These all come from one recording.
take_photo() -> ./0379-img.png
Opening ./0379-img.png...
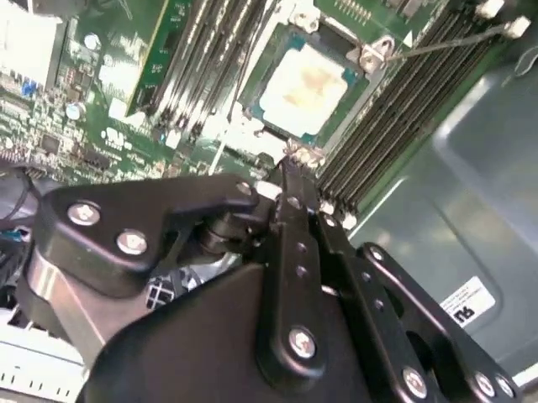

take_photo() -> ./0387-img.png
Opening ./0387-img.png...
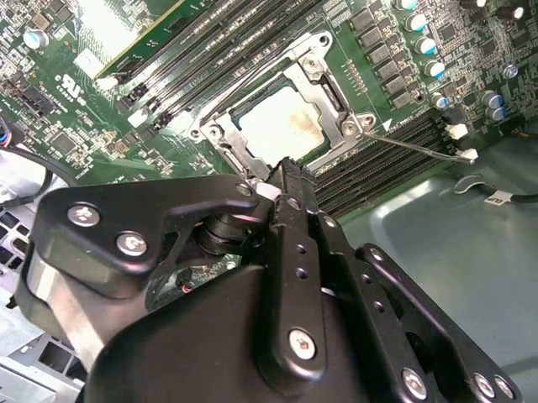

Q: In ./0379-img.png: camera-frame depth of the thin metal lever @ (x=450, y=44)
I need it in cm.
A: About 18.8cm
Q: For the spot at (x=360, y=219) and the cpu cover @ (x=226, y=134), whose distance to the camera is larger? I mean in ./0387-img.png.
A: The spot at (x=360, y=219)
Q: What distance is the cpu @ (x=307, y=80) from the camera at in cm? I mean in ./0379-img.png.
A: About 19.6cm
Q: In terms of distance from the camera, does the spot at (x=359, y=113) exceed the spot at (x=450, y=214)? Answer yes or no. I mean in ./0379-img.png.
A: Yes
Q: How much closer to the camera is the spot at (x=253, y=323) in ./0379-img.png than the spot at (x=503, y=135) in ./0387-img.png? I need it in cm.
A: 14.5cm
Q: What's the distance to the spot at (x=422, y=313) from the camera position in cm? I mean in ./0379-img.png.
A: About 9.8cm
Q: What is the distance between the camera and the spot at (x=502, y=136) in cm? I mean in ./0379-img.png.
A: About 17.6cm
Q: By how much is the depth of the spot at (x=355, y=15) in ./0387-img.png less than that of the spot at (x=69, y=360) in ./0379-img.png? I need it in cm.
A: 5.1cm
